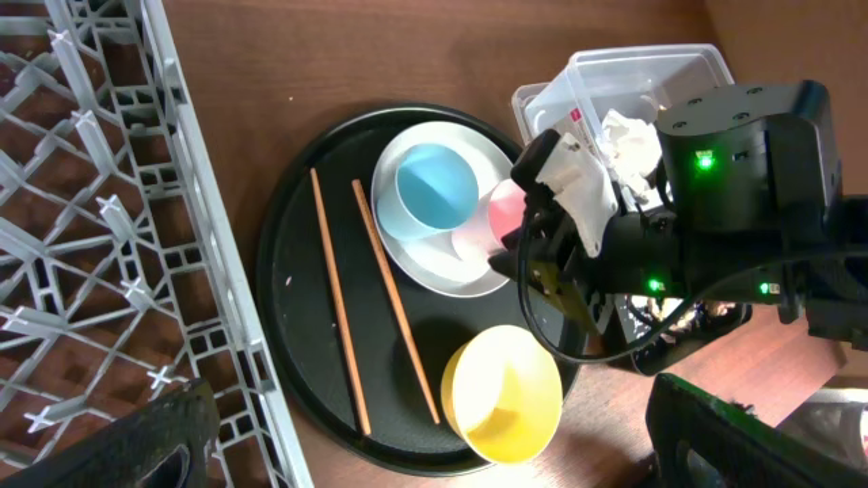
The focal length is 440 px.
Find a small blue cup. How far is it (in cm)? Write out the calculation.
Location: (429, 197)
Endpoints: (395, 177), (466, 219)
Size in the image = sqrt((466 - 395)^2 + (219 - 177)^2) = 82 px
Real size ≈ 6.9 cm
Distance = focal length * real size / size in the image = 440 * 6.9 / 82 = 37.0 cm
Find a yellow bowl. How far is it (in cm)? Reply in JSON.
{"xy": [502, 392], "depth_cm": 44.6}
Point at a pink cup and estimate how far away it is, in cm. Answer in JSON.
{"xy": [495, 218], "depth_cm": 39.2}
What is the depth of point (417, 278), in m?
0.42
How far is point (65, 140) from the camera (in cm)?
32.1
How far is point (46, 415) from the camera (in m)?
0.27
